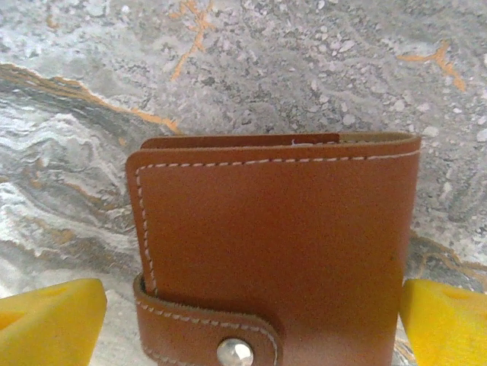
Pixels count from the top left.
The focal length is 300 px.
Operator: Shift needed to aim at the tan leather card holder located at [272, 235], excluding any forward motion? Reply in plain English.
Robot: I'd say 0.5 centimetres to the right and 2.9 centimetres up.
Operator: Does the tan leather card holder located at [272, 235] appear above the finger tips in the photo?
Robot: Yes.
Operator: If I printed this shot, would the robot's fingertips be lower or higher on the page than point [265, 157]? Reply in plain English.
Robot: In the shot, the robot's fingertips appear lower than point [265, 157].
